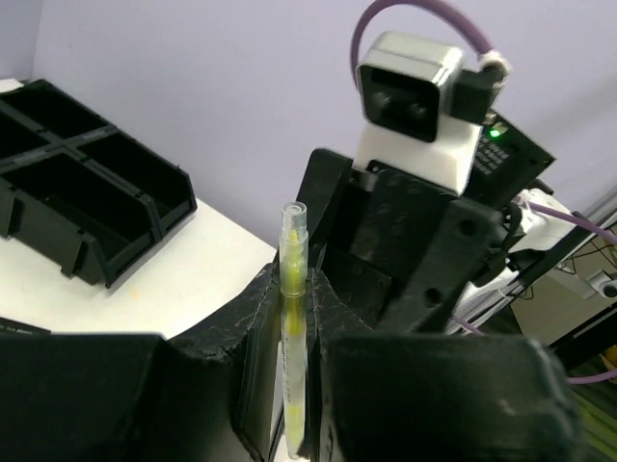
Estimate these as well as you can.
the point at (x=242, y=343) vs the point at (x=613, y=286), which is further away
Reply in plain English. My answer is the point at (x=613, y=286).
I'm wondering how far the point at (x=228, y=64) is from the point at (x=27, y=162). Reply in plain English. Roughly 349 mm.
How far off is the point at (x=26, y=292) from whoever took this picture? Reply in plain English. About 431 mm.
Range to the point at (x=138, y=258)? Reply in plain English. I'd say 518 mm.
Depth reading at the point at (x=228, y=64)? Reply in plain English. It's 653 mm away.
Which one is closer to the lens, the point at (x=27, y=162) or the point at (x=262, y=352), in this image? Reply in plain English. The point at (x=262, y=352) is nearer the lens.
